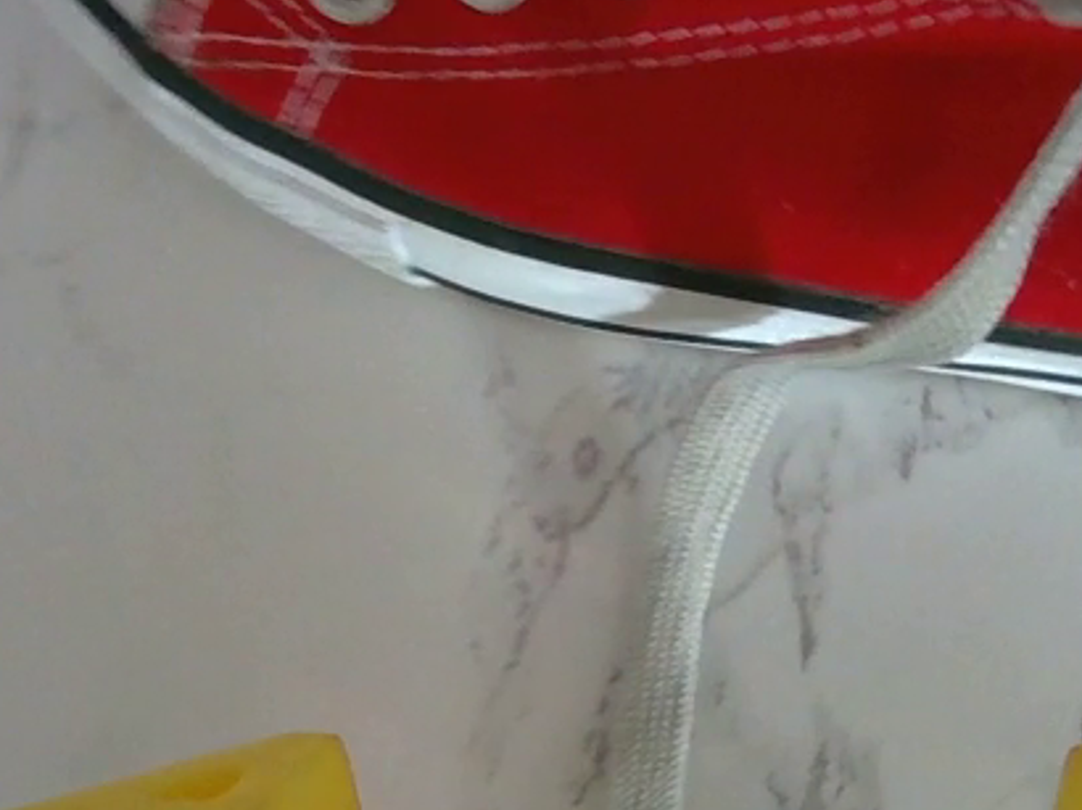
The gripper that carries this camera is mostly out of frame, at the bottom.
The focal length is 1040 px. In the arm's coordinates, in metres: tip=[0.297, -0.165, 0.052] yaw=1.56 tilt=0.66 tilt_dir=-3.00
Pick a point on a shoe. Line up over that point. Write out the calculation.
Shoe: pixel (703, 96)
Going straight down, the gripper lands at: (747, 743)
Gap right in the image: about -0.002 m
Gap up in the image: about 0.073 m
Image right, in the arm's axes = (cos(yaw), sin(yaw)) = (cos(1.56), sin(1.56)) = (0.011, 1.000)
Image up, in the arm's axes = (-sin(yaw), cos(yaw)) = (-1.000, 0.011)
Move = gap right * image right + gap up * image up = -0.002 * (0.011, 1.000) + 0.073 * (-1.000, 0.011) = (-0.073, -0.001) m
New position = tip + move = (0.297, -0.165) + (-0.073, -0.001) = (0.224, -0.166) m
Distance to move = sqrt((-0.073)^2 + (-0.001)^2) = 0.073 m
Lined up already (within 0.02 m)? 0.073 >= 0.02, so no
